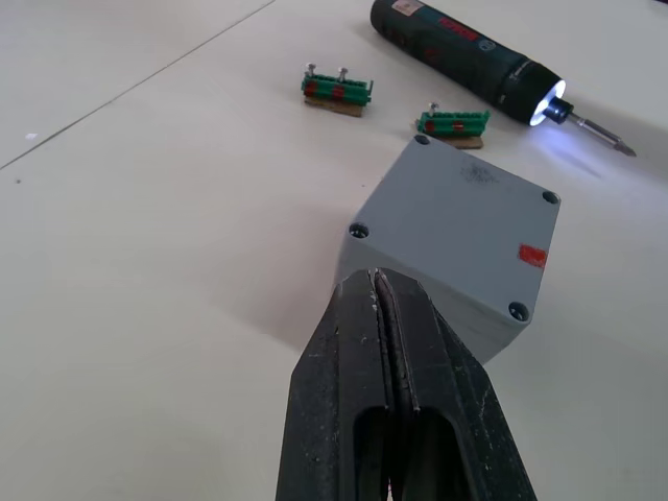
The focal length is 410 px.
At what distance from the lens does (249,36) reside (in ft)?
1.065

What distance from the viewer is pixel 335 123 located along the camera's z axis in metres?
0.270

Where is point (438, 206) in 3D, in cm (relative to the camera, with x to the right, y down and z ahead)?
(4.1, -1.8, 16.0)

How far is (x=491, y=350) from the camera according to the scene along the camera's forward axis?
0.151 m

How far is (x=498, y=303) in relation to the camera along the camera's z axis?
0.446 feet

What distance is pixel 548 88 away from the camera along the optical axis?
0.926ft

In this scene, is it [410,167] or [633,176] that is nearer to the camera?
[410,167]

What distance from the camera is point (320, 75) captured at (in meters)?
0.274

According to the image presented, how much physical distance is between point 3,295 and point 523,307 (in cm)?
20.7

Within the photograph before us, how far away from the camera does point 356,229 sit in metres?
0.151

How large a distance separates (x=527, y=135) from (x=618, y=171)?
0.068 metres

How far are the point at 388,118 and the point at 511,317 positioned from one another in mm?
188

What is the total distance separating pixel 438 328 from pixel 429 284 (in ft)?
0.240

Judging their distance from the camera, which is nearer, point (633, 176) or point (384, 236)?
point (384, 236)

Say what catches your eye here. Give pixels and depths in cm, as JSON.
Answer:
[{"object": "lid", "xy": [459, 209], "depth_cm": 16.1}]

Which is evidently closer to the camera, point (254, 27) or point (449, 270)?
point (449, 270)

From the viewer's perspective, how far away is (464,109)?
30.3 centimetres

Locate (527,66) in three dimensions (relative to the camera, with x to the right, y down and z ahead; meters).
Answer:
(0.139, -0.134, 0.291)
